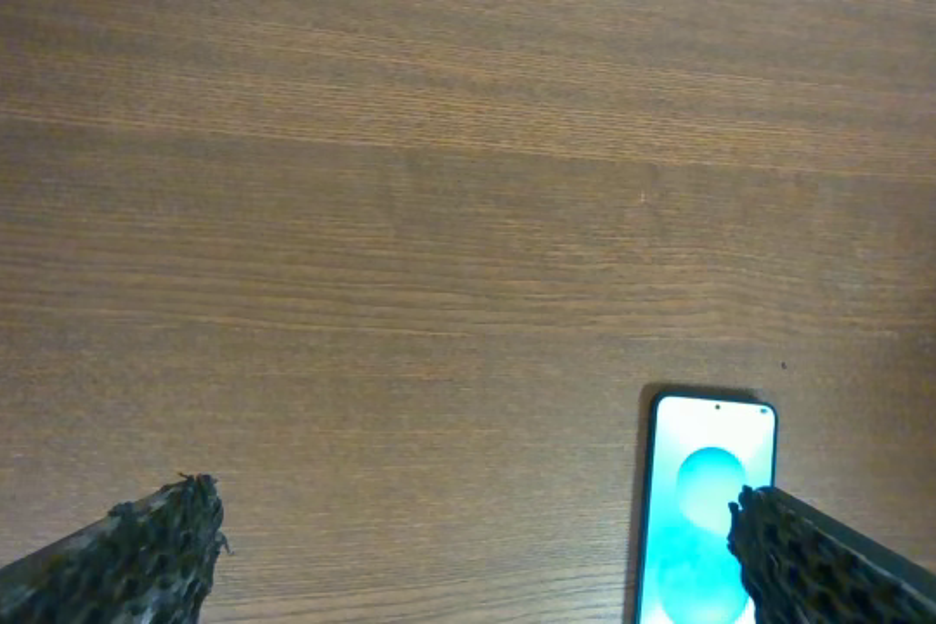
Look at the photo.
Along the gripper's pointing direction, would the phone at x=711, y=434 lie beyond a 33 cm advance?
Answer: nope
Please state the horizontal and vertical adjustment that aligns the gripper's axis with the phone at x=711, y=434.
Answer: right 13.0 cm, down 13.2 cm
